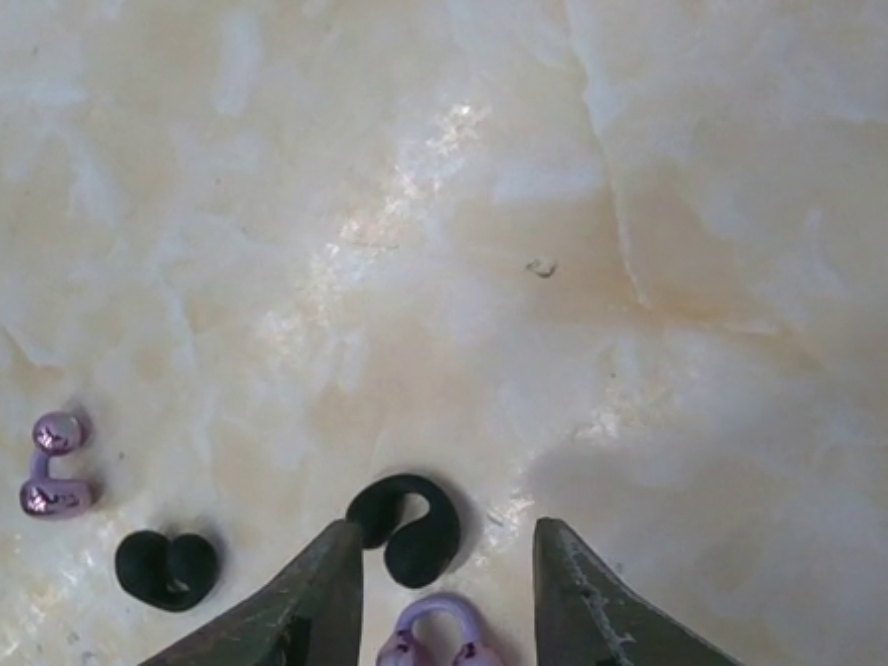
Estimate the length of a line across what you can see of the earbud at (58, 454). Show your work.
Real span ≈ 2.9 cm
Edges: (58, 412), (58, 517)
Apparent span = 517 − 412 = 105 px
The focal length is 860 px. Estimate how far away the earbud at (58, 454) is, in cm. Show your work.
Distance = focal length × real span ÷ apparent span = 860 × 2.9 ÷ 105 = 23.8 cm
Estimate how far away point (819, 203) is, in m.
0.16
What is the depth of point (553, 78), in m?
0.18
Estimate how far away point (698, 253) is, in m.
0.17
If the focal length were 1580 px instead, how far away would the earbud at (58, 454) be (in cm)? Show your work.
Distance = focal length × real span ÷ apparent span = 1580 × 2.9 ÷ 105 = 43.6 cm
